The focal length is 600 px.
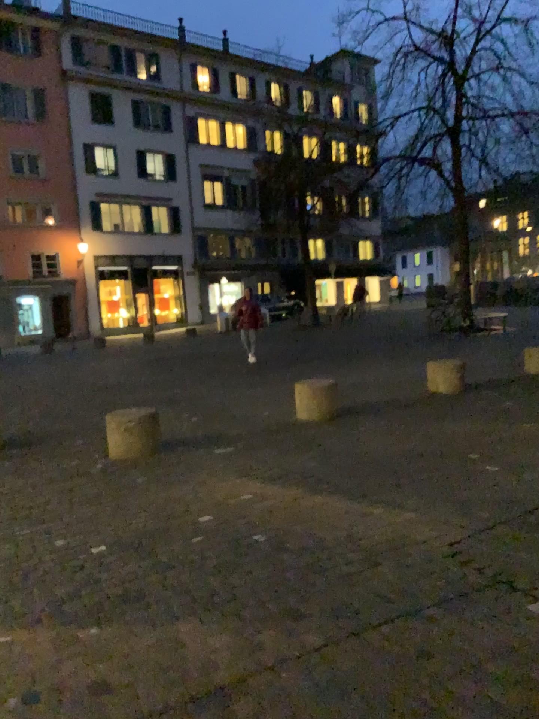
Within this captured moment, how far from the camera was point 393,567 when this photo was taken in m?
2.94

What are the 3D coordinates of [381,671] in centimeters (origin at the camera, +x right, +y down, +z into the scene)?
(40, 112, 209)

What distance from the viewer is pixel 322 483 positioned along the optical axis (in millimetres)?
4395

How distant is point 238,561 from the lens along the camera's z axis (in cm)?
307

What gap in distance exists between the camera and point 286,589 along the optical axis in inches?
108

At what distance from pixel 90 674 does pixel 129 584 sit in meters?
0.71

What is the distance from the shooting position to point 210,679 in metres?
2.10

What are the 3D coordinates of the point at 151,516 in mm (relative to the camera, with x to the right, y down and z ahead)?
(-749, 1060, 3834)

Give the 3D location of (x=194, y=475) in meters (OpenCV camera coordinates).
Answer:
(-0.59, 0.98, 4.75)

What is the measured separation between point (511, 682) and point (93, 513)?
111 inches

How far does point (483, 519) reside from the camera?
11.5 ft

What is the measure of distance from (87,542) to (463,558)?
2.10 m

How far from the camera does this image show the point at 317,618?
2475 mm

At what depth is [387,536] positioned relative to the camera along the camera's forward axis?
3.34m

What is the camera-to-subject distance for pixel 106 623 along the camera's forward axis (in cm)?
256
